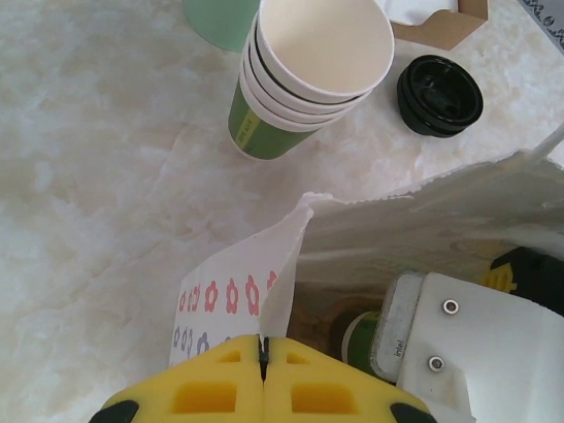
I want to know how far pixel 444,135 is from the camera. Measure in centimetres.
43.2
pixel 147,347 or pixel 226,138 nearer to camera
pixel 147,347
Please report the distance between the lens and pixel 527,118. Measure in centimetres.
50.6
In this photo, does pixel 3,198 lie less than 20 centimetres from the point the shot was taken from?
nope
From where the camera stands, is pixel 131,122 or pixel 291,10 closer?
pixel 291,10
For the log: distance between pixel 444,135 and pixel 147,347 (centimetres)?
35.4
